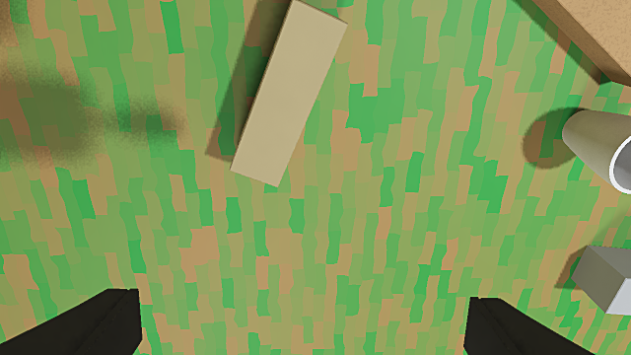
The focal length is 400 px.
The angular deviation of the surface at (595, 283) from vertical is 0°.
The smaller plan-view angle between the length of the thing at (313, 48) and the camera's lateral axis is 67°.
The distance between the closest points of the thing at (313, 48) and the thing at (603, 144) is 23.4 centimetres.
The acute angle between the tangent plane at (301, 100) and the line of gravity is 90°.
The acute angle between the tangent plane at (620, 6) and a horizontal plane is 0°.
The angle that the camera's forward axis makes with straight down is 25°.
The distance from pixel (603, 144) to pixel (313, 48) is 25.3 centimetres.
